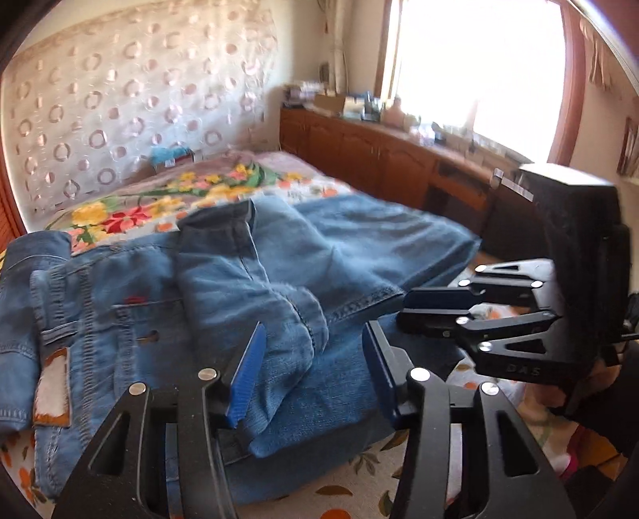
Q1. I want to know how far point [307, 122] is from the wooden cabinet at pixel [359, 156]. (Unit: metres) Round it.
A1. 0.59m

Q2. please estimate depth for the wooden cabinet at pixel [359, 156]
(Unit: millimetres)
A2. 1494mm

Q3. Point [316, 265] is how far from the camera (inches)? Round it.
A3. 7in

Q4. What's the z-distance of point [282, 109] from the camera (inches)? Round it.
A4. 73in

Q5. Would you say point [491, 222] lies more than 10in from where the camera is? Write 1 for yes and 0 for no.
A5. 1

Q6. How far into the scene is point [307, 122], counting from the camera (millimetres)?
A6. 1717mm

